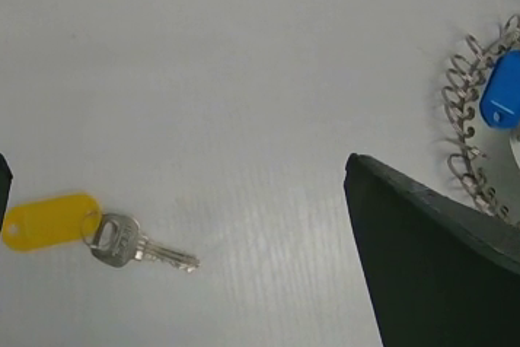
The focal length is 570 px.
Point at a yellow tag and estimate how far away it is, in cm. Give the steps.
Position in the image: (63, 220)
Opposite edges: (47, 200), (55, 243)
Size in the image = sqrt((55 - 47)^2 + (243 - 200)^2) = 44 px
Actual size: about 2.1 cm
Depth = focal length * actual size / size in the image = 570 * 2.1 / 44 = 27.2 cm
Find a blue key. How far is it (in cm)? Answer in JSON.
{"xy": [516, 76], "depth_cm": 31.8}
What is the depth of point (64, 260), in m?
0.277
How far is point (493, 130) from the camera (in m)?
0.315
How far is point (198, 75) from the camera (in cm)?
30.7
